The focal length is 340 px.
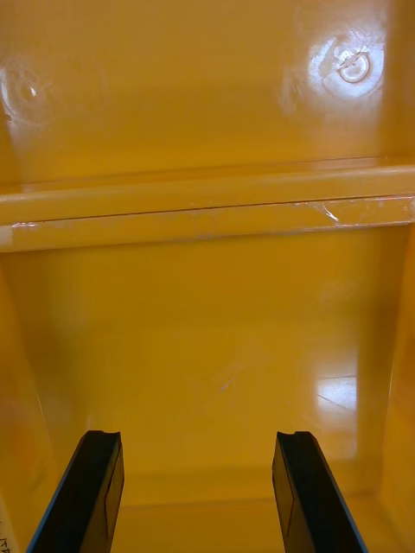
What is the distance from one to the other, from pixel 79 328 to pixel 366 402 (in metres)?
0.250

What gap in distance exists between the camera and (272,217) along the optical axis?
0.181 metres

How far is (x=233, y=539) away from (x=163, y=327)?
8.09 inches

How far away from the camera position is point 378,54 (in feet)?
0.705

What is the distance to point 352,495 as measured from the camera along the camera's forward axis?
0.325 m

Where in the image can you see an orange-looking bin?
[208, 208]

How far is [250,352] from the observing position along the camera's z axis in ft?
0.910

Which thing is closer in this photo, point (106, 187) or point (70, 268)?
point (106, 187)

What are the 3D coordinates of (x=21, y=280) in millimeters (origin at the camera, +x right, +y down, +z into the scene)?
(-135, 3, 256)

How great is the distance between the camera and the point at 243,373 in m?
0.283

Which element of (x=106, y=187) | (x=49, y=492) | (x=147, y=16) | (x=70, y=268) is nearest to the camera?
(x=106, y=187)

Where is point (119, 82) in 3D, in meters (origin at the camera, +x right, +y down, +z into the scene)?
(-0.052, -0.124, 0.217)

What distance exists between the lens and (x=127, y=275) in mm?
256

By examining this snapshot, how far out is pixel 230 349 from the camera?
0.906ft

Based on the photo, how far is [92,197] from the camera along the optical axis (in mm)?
176

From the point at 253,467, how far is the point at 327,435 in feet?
0.241

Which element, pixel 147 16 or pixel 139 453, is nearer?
pixel 147 16
